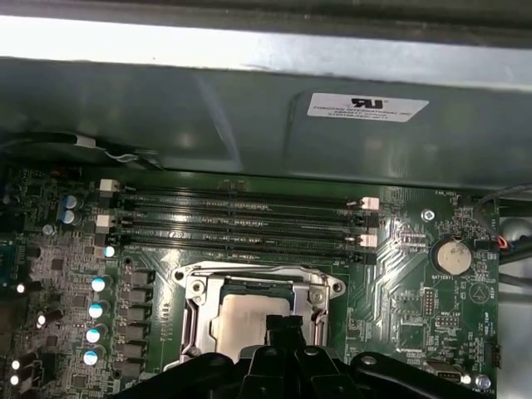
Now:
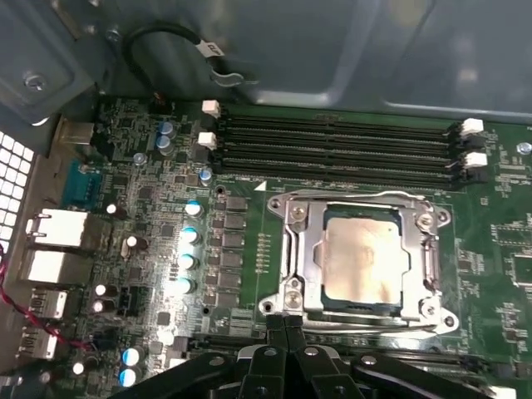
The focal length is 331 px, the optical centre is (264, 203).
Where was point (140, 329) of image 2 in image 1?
[59, 391]
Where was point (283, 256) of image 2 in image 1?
[183, 328]
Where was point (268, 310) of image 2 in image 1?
hidden
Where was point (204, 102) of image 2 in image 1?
[102, 181]
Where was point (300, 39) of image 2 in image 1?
[176, 140]
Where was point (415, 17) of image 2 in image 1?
[277, 141]
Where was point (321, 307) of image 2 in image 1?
hidden
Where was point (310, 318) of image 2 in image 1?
hidden
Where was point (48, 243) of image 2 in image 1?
out of view
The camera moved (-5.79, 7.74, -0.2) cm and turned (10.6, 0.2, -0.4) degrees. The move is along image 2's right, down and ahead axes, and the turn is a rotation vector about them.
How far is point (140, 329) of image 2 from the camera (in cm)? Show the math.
Same point in image 1: (59, 391)
Lens distortion: small
Without the rotation = (59, 391) rotated by (-10.6, -0.2, 0.4) degrees = (27, 482)
Shift in y = 482 − 329 = 153 px
Pixels from centre = 482 − 203 = 279 px
Depth = (focal length × move down − pixels from centre × move ahead) / shift = (331 × 7.74 − 279 × (-0.2)) / 153 = (2561.94 − (-55.8)) / 153 = 2617.74 / 153 = 17.1 cm
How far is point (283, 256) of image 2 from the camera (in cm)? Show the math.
Same point in image 1: (183, 328)
Lens distortion: small
Without the rotation = (183, 328) rotated by (-10.6, -0.2, 0.4) degrees = (173, 404)
Shift in y = 404 − 256 = 148 px
Pixels from centre = 404 − 203 = 201 px
Depth = (focal length × move down − pixels from centre × move ahead) / shift = (331 × 7.74 − 201 × (-0.2)) / 148 = (2561.94 − (-40.2)) / 148 = 2602.14 / 148 = 17.6 cm
